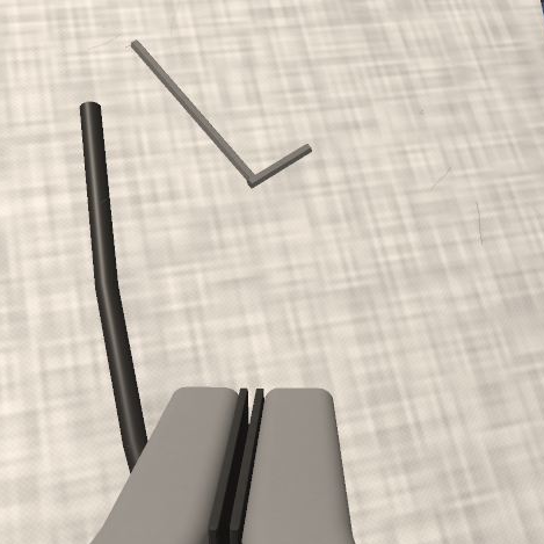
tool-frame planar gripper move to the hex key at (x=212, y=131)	left 2.9 cm and up 0.7 cm
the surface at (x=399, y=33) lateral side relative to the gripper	right
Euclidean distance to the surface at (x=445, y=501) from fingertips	13.2 cm
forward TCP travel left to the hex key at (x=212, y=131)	16.6 cm
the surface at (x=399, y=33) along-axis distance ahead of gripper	21.4 cm
